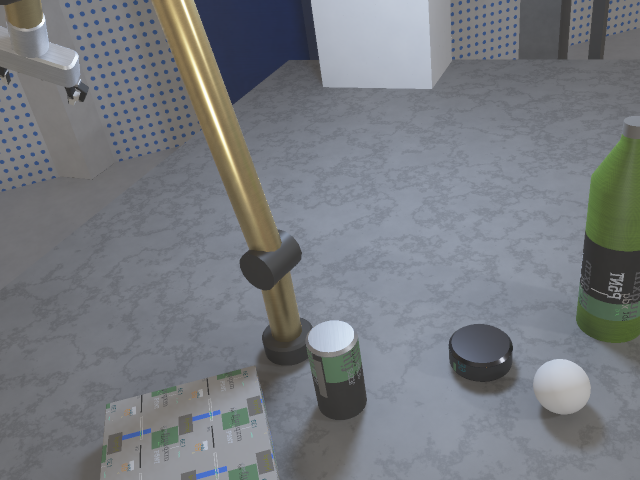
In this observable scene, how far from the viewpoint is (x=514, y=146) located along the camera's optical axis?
1403 millimetres

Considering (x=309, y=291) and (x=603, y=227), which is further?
(x=309, y=291)

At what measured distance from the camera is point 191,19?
710 mm

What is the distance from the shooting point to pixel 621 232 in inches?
30.83

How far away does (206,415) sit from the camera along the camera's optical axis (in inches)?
31.32

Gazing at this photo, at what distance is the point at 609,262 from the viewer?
0.81 m

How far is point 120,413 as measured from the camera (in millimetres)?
819

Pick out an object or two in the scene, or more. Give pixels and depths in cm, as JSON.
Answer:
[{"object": "ball", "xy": [561, 386], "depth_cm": 75.5}]

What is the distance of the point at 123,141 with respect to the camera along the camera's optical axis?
3.20 m

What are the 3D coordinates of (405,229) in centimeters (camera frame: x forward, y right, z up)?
(118.8, 16.0, 2.0)

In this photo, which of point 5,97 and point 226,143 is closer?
point 226,143

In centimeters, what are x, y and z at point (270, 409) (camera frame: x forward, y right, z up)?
(86.5, -6.7, -23.1)

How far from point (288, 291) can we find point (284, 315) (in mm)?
38

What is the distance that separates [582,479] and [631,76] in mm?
1255

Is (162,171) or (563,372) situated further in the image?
(162,171)

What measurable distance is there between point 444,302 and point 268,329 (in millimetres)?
279

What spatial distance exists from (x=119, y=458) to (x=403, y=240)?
0.62m

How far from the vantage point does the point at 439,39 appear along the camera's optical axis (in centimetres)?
176.3
